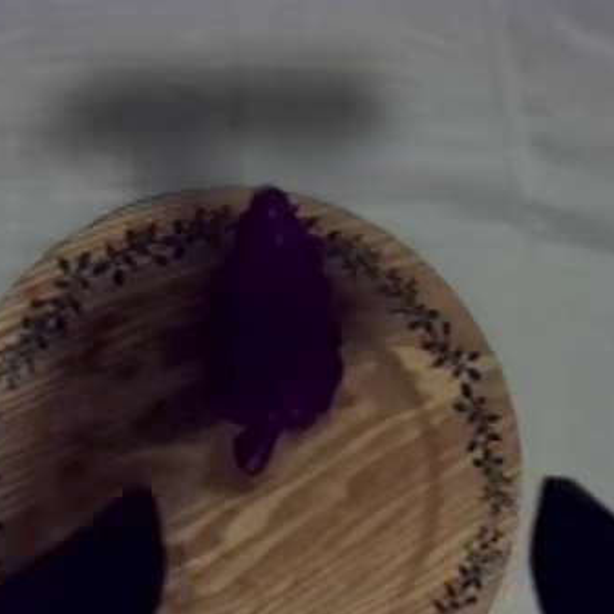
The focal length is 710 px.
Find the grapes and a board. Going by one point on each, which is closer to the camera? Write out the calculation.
Grapes: pixel (278, 329), depth: about 31.0 cm
Board: pixel (366, 549), depth: about 36.7 cm
Comparison: 31.0 < 36.7
Answer: grapes
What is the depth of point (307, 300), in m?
0.316
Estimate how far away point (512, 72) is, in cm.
39.4
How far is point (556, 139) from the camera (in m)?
0.403
